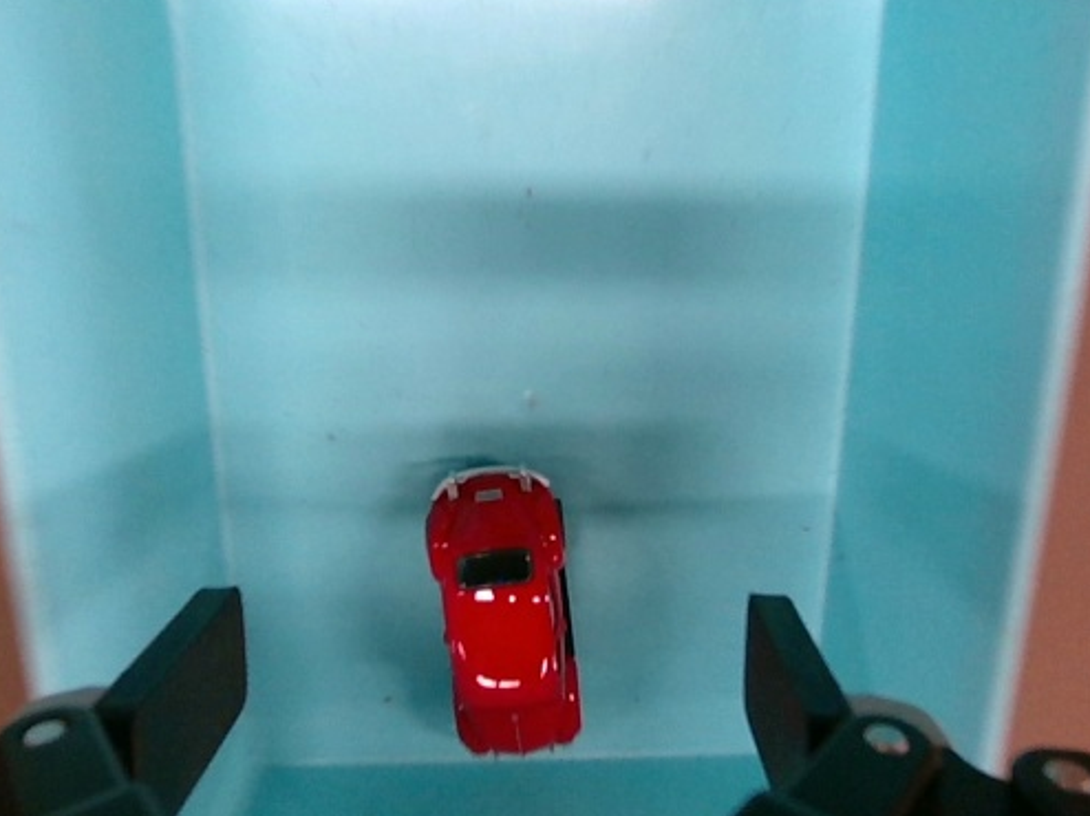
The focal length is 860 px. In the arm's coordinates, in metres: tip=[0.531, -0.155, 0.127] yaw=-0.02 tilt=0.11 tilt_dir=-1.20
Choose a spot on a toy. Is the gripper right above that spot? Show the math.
Toy: at (504, 612)
Spot straight below the gripper: (506, 394)
Gap right in the picture ~ -0.002 m
Gap up in the picture ~ -0.057 m
Picture right, in the arm's axes = (cos(yaw), sin(yaw)) = (cos(-0.02), sin(-0.02)) = (1.000, -0.020)
Picture up, in the arm's axes = (-sin(yaw), cos(yaw)) = (0.020, 1.000)
Move = gap right * picture right + gap up * picture up = -0.002 * (1.000, -0.020) + (-0.057) * (0.020, 1.000) = (-0.003, -0.057) m
New position = tip + move = (0.531, -0.155) + (-0.003, -0.057) = (0.528, -0.212) m
Length of the move = sqrt((-0.003)**2 + (-0.057)**2) = 0.057 m
Lined up (within 0.02 m)? 0.057 >= 0.02, so no
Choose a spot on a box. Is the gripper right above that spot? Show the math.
Box: at (71, 212)
Spot straight below the gripper: (506, 394)
Gap right in the picture ~ -0.106 m
Gap up in the picture ~ 0.071 m
Picture right, in the arm's axes = (cos(yaw), sin(yaw)) = (cos(-0.02), sin(-0.02)) = (1.000, -0.020)
Picture up, in the arm's axes = (-sin(yaw), cos(yaw)) = (0.020, 1.000)
Move = gap right * picture right + gap up * picture up = -0.106 * (1.000, -0.020) + 0.071 * (0.020, 1.000) = (-0.105, 0.073) m
New position = tip + move = (0.531, -0.155) + (-0.105, 0.073) = (0.426, -0.082) m
Length of the move = sqrt((-0.105)**2 + 0.073**2) = 0.128 m
Lined up (within 0.02 m)? 0.128 >= 0.02, so no
